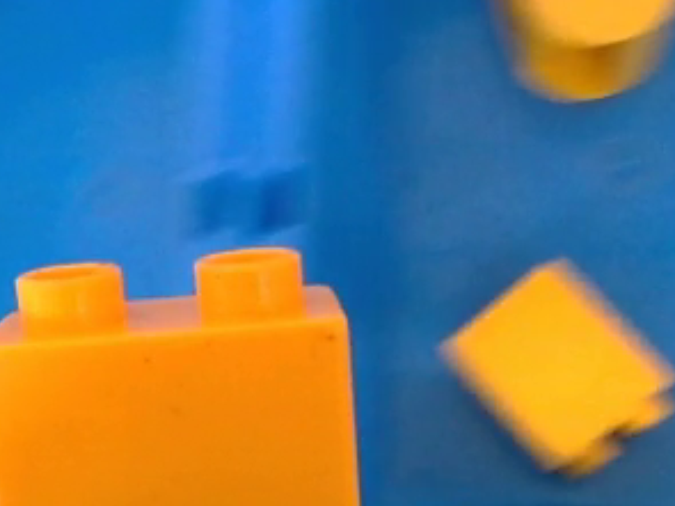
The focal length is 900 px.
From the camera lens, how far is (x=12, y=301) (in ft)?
0.919

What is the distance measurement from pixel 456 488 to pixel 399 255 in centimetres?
6.7

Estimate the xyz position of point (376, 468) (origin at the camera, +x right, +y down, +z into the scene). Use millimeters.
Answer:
(10, 58, 244)

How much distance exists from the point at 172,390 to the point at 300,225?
0.085 metres

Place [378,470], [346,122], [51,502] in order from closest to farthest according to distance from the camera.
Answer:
[51,502], [346,122], [378,470]

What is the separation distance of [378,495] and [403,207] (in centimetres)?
8.2

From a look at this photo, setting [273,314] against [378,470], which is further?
[378,470]

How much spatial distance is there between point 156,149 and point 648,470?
0.561 ft

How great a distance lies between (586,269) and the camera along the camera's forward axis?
0.253 m

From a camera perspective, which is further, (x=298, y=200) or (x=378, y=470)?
(x=378, y=470)

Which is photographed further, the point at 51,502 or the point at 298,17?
the point at 298,17

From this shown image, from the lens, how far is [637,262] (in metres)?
0.251

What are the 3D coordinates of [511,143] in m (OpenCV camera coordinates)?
(0.049, -0.031, 0.267)

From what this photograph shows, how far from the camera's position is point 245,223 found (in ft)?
0.510

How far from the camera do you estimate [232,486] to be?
75mm

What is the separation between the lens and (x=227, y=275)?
0.076 meters

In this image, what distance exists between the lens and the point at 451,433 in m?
0.245

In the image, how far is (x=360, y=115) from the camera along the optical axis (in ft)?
0.786

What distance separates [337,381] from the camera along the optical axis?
7.5cm

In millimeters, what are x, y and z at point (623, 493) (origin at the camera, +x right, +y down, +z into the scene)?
(72, 61, 235)

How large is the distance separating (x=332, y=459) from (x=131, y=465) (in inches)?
0.68

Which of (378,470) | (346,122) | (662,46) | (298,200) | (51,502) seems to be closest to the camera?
(51,502)

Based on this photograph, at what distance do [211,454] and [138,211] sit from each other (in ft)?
0.710
